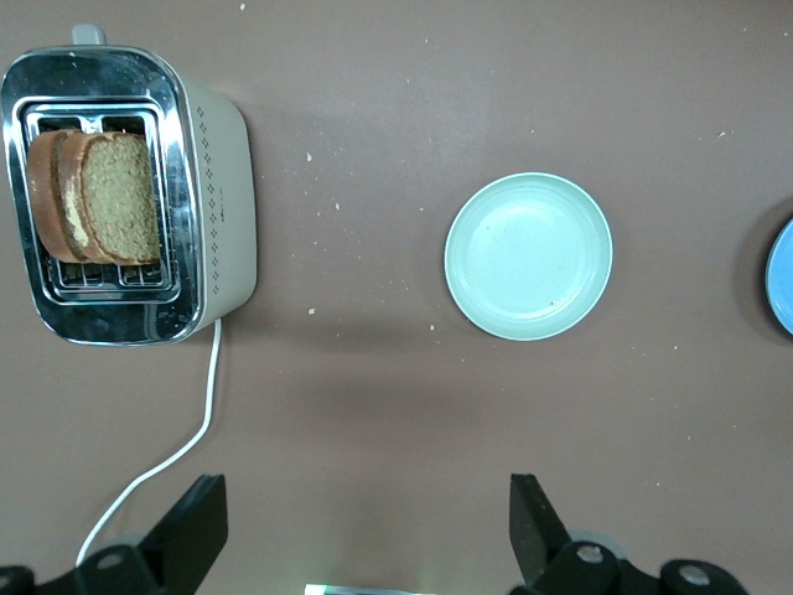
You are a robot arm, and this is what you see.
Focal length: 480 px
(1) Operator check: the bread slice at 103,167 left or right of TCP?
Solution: From what I can see, left.
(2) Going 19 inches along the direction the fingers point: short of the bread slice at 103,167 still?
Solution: No.
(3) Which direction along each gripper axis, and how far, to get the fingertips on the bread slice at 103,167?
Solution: The gripper should go 8.6 inches left, 5.8 inches up and 8.5 inches forward.
